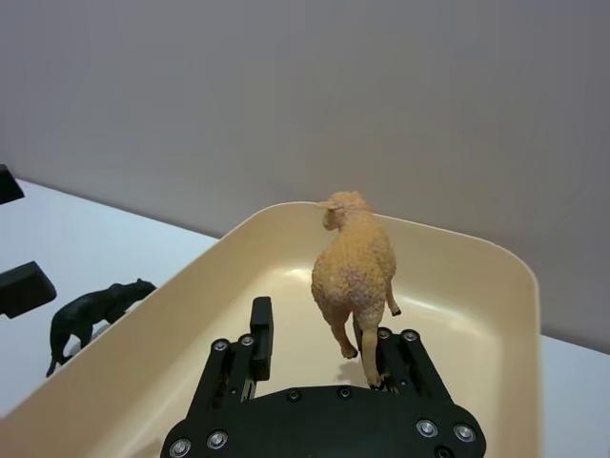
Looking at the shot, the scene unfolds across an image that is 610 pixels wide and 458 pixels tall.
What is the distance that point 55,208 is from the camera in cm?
54.0

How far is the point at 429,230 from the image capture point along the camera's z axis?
32.3cm

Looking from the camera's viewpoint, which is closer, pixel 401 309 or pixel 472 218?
pixel 472 218

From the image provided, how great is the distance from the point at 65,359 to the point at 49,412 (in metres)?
0.12

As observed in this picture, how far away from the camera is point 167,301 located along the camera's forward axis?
0.29 meters

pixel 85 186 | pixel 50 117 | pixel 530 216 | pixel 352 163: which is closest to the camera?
pixel 530 216

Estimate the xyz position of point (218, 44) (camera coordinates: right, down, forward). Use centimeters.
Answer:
(-7.3, -16.1, 32.5)

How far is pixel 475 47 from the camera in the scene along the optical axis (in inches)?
9.38

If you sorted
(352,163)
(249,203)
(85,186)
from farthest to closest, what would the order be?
(85,186)
(249,203)
(352,163)

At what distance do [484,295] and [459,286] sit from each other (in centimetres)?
2.1

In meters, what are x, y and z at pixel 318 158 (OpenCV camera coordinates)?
(0.015, -0.065, 0.346)

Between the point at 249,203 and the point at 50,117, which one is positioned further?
the point at 50,117

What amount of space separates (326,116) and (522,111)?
0.478 feet

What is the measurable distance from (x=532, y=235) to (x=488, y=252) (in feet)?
0.11

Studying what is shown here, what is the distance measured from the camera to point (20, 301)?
0.481 ft

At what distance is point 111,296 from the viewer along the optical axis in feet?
1.07

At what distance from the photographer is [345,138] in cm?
32.2

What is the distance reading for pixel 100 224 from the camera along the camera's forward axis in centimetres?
50.3

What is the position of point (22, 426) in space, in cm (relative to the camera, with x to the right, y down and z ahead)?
(-15.4, 10.9, 20.6)

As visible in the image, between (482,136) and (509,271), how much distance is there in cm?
10.7

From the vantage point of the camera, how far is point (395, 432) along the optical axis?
111 millimetres

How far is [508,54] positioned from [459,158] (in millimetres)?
77

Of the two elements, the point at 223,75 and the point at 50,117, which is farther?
the point at 50,117
